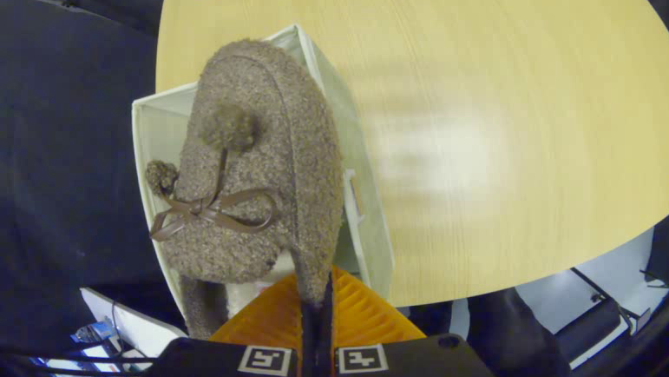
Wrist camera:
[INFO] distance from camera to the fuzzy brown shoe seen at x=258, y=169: 0.097 meters.
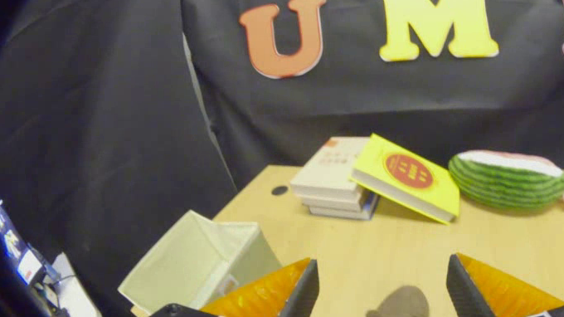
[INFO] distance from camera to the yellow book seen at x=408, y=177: 0.524 meters.
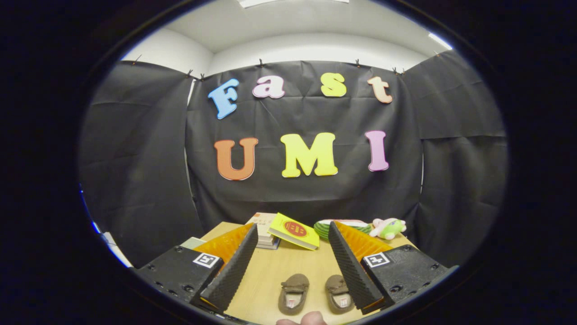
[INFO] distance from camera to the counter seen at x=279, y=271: 0.423 meters.
